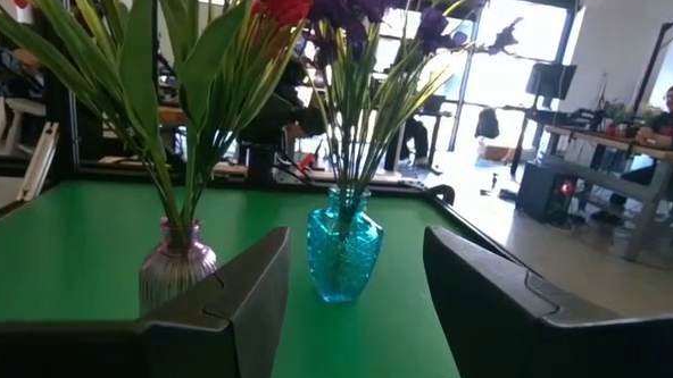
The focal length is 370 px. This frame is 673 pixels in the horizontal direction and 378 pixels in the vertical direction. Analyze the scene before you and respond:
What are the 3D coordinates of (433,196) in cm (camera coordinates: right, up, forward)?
(21.4, -1.7, 81.7)

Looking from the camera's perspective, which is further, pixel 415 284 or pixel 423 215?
pixel 423 215

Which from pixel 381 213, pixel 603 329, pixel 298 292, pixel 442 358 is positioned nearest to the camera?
pixel 603 329

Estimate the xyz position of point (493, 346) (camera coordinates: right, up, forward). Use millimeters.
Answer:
(31, -31, 73)

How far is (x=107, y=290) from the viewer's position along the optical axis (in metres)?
0.385

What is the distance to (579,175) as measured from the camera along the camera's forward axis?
318.4 cm

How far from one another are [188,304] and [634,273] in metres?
3.351

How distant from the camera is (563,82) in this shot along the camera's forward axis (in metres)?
3.525

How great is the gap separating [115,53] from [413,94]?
0.253 metres

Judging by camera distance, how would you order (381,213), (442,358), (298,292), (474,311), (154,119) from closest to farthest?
(474,311) < (154,119) < (442,358) < (298,292) < (381,213)

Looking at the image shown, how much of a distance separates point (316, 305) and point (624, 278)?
2.908m

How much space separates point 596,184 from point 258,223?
11.105ft

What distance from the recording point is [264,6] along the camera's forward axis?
0.751ft

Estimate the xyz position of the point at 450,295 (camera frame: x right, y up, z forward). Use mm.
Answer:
(28, -26, 91)

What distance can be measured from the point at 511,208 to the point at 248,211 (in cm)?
358.2

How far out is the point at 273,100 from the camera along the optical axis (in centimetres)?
57.5

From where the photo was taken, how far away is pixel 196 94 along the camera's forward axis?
221 mm

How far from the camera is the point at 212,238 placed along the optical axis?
1.736 feet

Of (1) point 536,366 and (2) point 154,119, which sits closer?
(1) point 536,366

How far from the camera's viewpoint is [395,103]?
0.352 m

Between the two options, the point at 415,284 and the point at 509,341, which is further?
the point at 415,284

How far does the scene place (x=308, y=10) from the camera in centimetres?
23.7

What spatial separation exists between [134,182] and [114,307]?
1.377 feet
